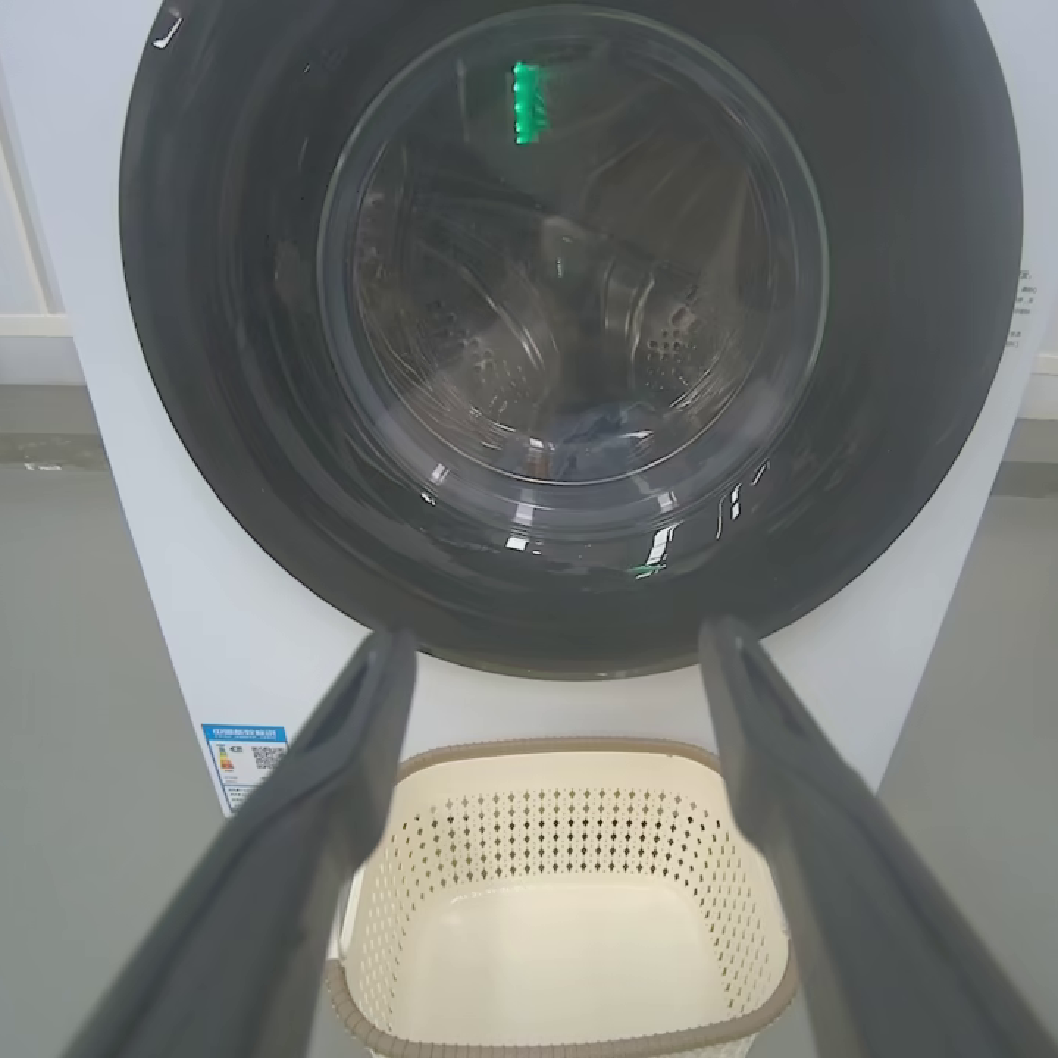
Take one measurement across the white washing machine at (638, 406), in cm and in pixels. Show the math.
Real span: about 56.9 cm
Edges: (94, 406), (1017, 406)
Span in pixels = 1017 - 94 = 923 px
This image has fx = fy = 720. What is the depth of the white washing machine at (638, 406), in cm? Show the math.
Depth = focal length * real span / span in pixels = 720 * 56.9 / 923 = 44.4 cm
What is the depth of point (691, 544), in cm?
46.1
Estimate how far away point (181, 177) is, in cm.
34.7
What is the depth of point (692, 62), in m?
0.354
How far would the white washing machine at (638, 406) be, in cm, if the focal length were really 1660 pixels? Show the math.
Depth = focal length * real span / span in pixels = 1660 * 56.9 / 923 = 102.3 cm
